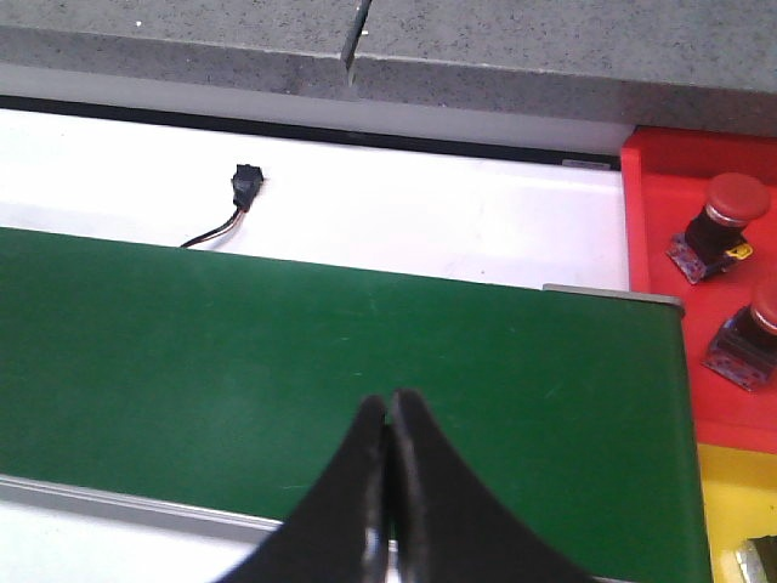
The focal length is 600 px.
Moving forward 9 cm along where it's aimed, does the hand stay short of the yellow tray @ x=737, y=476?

Yes

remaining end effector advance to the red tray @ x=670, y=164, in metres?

About 0.380 m

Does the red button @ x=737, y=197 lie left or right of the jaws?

Right

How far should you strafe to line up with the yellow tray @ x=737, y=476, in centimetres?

Right: 19.8 cm

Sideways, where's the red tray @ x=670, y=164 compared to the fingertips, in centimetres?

Right: 22.0 cm

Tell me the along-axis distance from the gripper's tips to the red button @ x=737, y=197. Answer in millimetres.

About 272 mm

